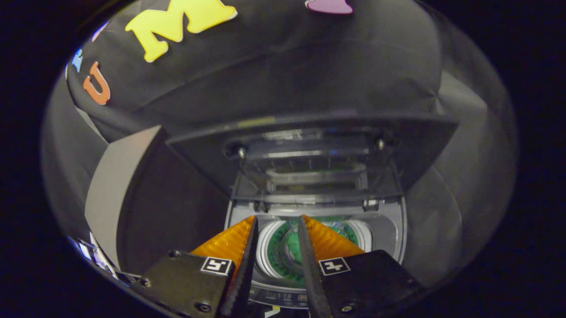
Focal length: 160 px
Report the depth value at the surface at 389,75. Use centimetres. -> about 35.4 cm
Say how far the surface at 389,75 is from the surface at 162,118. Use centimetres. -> about 94.6 cm
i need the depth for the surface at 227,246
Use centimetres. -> about 8.8 cm
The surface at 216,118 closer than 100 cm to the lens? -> yes
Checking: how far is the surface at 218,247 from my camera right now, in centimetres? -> about 8.5 cm
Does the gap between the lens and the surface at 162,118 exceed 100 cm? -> no
